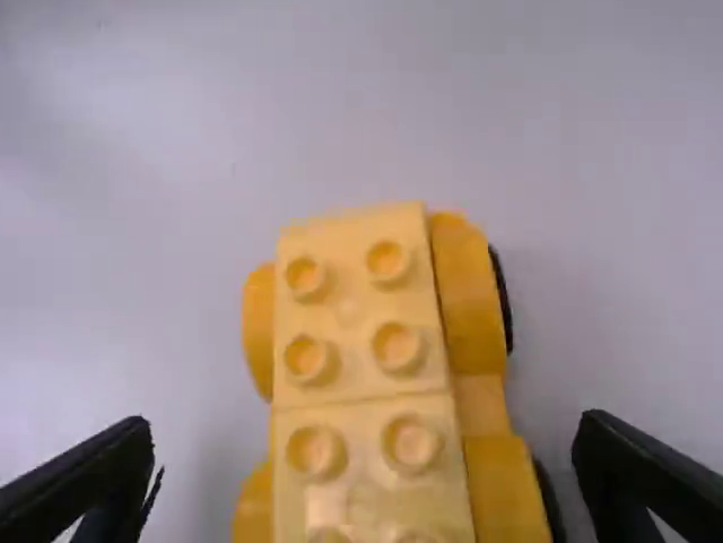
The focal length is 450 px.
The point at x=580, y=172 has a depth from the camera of 130mm.
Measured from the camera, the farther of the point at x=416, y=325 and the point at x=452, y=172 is the point at x=452, y=172.
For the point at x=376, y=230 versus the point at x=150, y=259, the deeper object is the point at x=150, y=259.
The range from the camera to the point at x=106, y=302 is 153mm.
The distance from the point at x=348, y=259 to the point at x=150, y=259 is 98mm.
